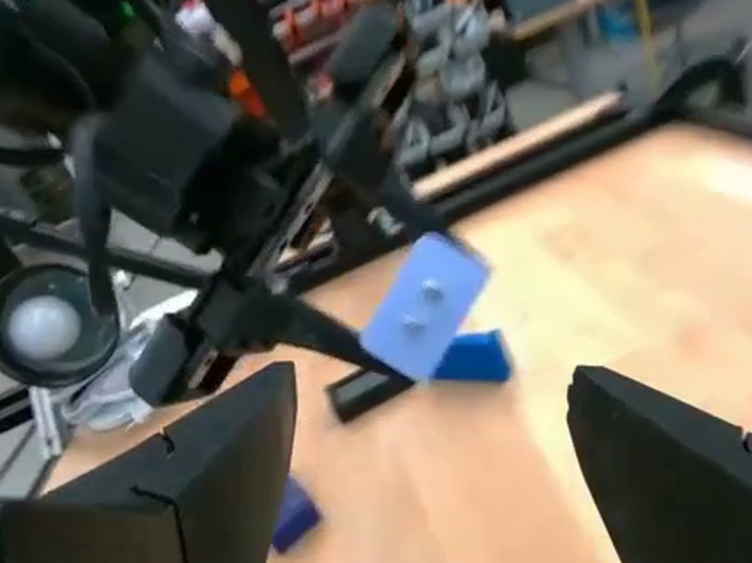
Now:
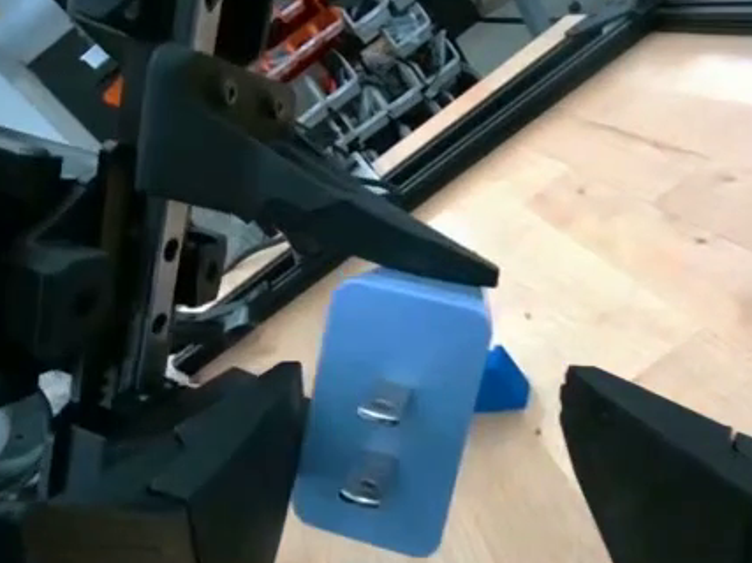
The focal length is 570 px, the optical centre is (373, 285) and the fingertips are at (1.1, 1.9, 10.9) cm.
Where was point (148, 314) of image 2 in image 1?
[282, 237]
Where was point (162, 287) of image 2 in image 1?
[295, 226]
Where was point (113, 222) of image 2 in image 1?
[294, 176]
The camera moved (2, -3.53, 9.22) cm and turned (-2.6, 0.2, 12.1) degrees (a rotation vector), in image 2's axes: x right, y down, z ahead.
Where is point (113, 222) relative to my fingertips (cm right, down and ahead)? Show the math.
Match in image 1: (294, 176)
Lens distortion: small
Without the rotation = (294, 176) rotated by (2.6, -0.2, -12.1) degrees = (267, 169)
Parallax in x = 267 − 113 = 154 px
Pixels from centre = 267 − 373 = -106 px
Depth = (focal length × move right − pixels from centre × move ahead) / parallax = (570 × 2 − (-106) × 9.22) / 154 = (1140 − (-977.32)) / 154 = 2117.32 / 154 = 13.7 cm
Right of the camera = (x − centre x) × depth / focal length = (113 − 373) × 13.7 / 570 = -6.2 cm
Down from the camera = (y − centre y) × depth / focal length = (222 − 285) × 13.7 / 570 = -1.5 cm
Offset = (right, down, depth) − fingertips = (-6.2, -1.5, 13.7) − (1.1, 1.9, 10.9) = (-7.3, -3.4, 2.8) cm
Between the fingers? no
